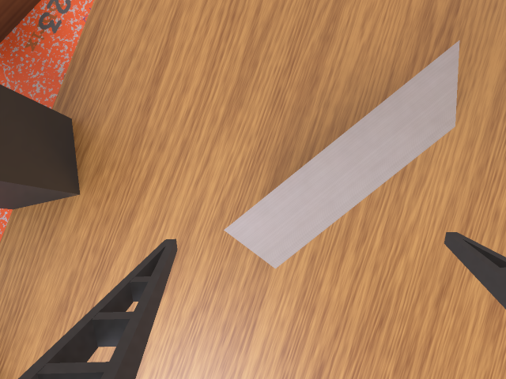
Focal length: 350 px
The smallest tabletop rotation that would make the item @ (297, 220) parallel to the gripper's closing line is 37 degrees.
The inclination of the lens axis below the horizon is 78 degrees.
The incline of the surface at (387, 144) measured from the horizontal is 63 degrees.
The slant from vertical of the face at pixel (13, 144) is 0 degrees.
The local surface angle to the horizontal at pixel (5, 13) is 90 degrees.
